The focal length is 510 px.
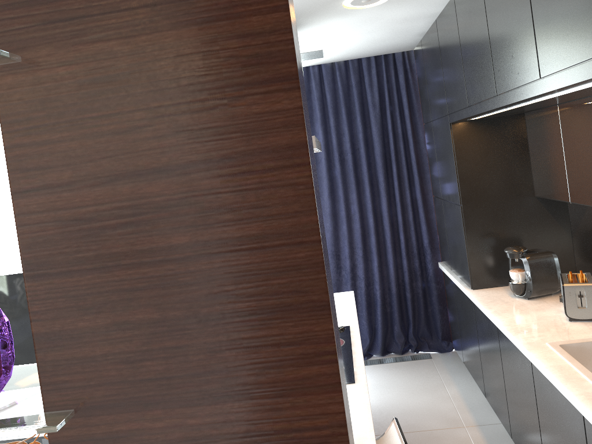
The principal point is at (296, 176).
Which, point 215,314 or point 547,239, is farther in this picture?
point 547,239

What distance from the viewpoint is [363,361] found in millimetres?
2442

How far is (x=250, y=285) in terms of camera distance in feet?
1.48

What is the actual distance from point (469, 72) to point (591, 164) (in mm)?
759

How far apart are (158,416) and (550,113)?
117 inches

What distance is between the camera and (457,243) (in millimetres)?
3588

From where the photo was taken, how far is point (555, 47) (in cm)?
170

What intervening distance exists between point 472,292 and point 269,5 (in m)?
3.21

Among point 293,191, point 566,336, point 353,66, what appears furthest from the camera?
point 353,66

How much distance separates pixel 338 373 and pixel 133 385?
0.19m

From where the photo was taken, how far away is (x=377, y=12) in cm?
298

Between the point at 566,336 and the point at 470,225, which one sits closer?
the point at 566,336

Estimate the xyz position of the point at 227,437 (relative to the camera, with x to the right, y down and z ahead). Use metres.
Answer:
(-0.06, 0.23, 0.46)

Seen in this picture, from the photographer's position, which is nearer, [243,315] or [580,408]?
[243,315]

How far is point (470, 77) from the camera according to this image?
272 cm

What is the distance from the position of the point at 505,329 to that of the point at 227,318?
2.52 metres

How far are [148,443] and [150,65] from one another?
34 cm

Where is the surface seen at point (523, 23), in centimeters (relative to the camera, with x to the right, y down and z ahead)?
(86, -58, 193)

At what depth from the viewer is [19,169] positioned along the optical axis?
0.46 metres

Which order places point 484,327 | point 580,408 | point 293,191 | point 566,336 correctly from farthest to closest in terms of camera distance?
point 484,327 > point 566,336 > point 580,408 > point 293,191

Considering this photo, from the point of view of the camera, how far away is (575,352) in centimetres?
231

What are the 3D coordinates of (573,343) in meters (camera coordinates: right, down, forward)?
(1.26, 0.76, 2.31)

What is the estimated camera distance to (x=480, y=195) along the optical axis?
10.9 ft
